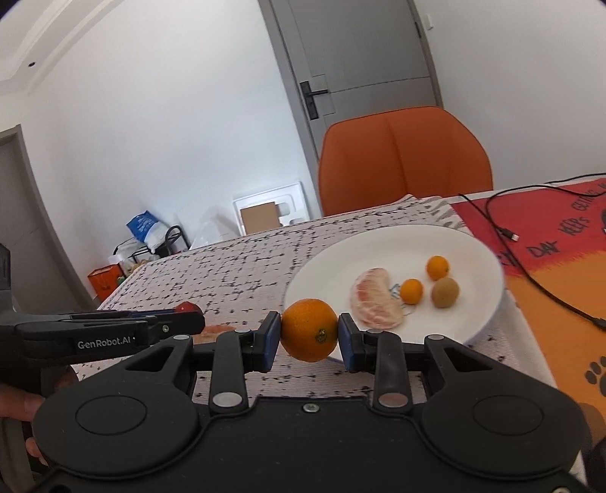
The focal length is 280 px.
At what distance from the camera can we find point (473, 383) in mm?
57

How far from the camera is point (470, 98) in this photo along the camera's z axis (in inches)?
40.75

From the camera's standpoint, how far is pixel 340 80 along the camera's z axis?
1.40m

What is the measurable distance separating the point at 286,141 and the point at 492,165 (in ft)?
3.77

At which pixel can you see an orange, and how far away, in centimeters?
(309, 328), 12.9 centimeters

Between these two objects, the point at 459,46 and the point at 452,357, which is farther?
the point at 459,46

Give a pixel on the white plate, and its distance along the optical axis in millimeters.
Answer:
(378, 242), 326 millimeters

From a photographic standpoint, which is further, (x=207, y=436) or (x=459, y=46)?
(x=459, y=46)

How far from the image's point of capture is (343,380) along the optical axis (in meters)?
0.21

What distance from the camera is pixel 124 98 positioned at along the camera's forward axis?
1.48 m

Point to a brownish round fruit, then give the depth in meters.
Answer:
(446,292), 0.227 meters

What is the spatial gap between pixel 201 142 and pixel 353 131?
1296 millimetres

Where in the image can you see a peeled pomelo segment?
(375, 297)

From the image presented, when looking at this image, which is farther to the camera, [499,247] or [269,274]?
[269,274]

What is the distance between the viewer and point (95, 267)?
7.163ft

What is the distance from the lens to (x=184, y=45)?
1.32 m

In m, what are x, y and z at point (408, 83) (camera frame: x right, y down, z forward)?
(0.564, -0.966, 1.358)

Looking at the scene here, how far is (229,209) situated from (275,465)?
6.232ft

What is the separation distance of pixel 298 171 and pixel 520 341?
1.63m

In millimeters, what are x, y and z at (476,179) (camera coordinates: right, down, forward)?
(432, -186, 632)

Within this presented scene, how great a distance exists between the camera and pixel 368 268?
31.6cm
